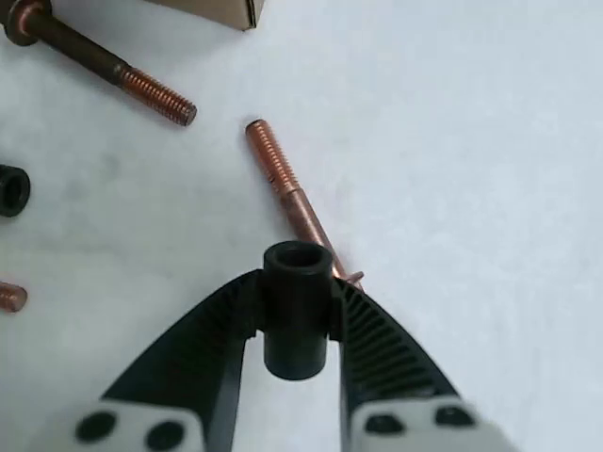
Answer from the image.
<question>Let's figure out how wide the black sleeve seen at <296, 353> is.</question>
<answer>Approximately 1.9 cm.</answer>
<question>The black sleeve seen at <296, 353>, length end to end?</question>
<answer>Approximately 4.2 cm.</answer>
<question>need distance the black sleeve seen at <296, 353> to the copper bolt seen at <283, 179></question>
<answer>Approximately 6.2 cm.</answer>
